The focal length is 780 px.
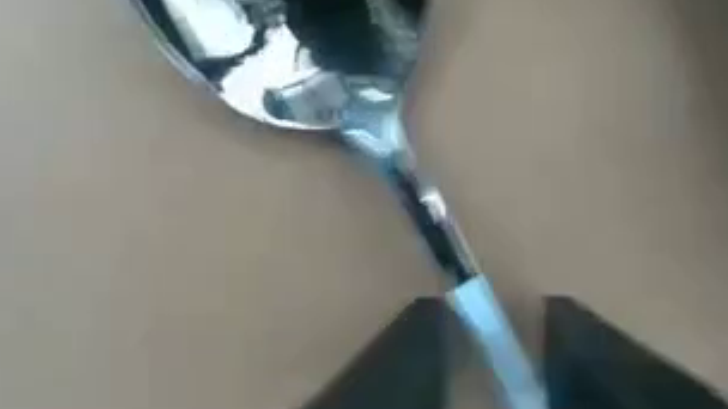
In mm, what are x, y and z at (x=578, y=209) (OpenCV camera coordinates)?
(29, 1, 103)

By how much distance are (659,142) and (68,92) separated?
7.5 centimetres

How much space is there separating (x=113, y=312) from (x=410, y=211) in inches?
1.56

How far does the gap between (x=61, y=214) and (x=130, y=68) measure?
20 millimetres

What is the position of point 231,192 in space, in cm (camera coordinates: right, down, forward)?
(-1.6, -0.2, 9.8)

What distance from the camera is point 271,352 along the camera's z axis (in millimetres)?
105

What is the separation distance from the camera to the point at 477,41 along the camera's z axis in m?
0.10

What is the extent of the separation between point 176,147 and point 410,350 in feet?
0.12

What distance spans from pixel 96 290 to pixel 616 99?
0.07 meters

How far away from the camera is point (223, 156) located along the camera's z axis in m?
0.10

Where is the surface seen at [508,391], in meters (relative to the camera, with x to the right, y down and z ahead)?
(0.021, 0.027, 0.109)

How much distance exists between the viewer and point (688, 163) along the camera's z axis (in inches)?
4.07

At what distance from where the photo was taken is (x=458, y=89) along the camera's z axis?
97mm

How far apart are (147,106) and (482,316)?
0.168ft

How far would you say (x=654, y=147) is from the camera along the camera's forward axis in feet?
0.33

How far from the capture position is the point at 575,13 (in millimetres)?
96

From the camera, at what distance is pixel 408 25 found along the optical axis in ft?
0.30

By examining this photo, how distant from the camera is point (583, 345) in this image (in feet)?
0.28
